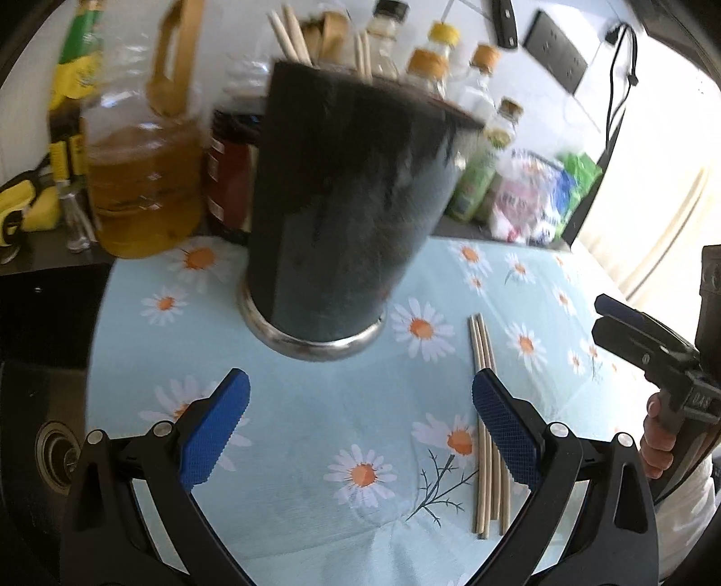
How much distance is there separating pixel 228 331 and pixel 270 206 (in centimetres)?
9.8

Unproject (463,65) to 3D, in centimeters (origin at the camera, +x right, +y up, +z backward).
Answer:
(13.5, 29.6, -25.1)

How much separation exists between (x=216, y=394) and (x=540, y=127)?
0.574 metres

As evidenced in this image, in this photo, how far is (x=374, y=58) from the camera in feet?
0.619

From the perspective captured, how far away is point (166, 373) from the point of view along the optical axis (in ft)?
0.452

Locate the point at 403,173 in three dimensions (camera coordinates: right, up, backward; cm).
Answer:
(1.7, 4.5, -9.7)

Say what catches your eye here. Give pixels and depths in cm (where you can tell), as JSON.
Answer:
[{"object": "big oil jug", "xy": [139, 149]}, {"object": "dark metal utensil holder", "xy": [343, 217], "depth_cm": 11.1}, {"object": "black sink", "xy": [41, 405]}, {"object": "daisy tablecloth", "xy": [360, 405], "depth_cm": 16.8}]

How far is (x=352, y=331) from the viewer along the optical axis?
182 mm

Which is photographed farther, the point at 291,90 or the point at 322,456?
the point at 322,456

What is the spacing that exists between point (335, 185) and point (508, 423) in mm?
107

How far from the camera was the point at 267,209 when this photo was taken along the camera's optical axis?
122mm

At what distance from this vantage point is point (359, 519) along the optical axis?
0.384 ft

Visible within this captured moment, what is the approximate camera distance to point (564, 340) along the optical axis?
29.0cm

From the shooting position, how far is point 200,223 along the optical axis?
22.6cm

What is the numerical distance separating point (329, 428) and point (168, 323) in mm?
129

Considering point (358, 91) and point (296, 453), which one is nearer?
point (358, 91)

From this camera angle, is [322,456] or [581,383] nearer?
[322,456]

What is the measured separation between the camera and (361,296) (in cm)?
15.2
